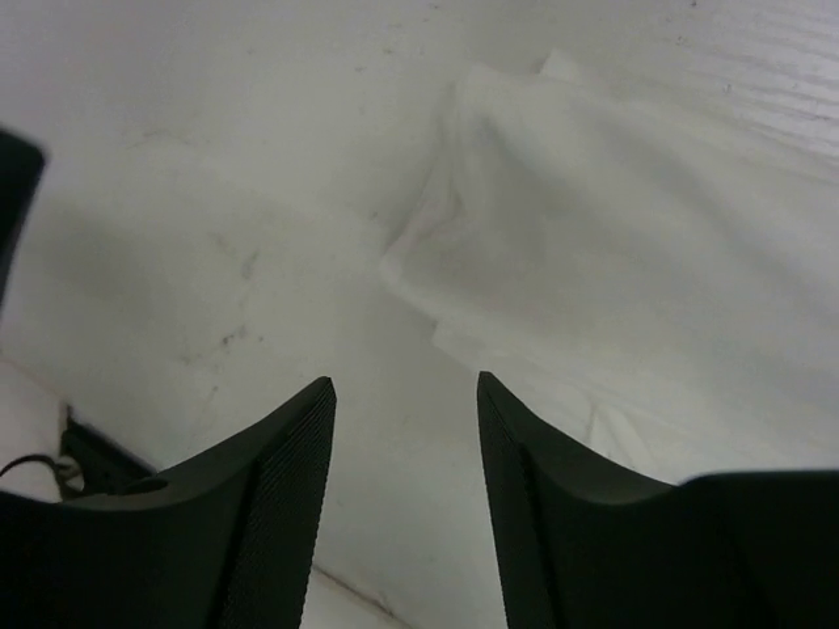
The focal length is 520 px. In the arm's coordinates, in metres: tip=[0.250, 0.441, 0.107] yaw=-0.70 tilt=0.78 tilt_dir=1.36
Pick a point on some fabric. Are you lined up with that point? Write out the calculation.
Fabric: at (610, 248)
Going straight down, the gripper lands at: (491, 327)
Gap right in the image ≈ 0.047 m
Gap up in the image ≈ 0.034 m
Image right, in the arm's axes = (cos(yaw), sin(yaw)) = (cos(-0.70), sin(-0.70)) = (0.765, -0.644)
Image up, in the arm's axes = (-sin(yaw), cos(yaw)) = (0.644, 0.765)
Move = gap right × image right + gap up × image up = 0.047 × (0.765, -0.644) + 0.034 × (0.644, 0.765) = (0.058, -0.004) m
Target = tip + move = (0.250, 0.441) + (0.058, -0.004) = (0.308, 0.437) m
Distance to move = √(0.058² + (-0.004)²) = 0.058 m
Lined up (within 0.02 m)? 0.058 ≥ 0.02, so no
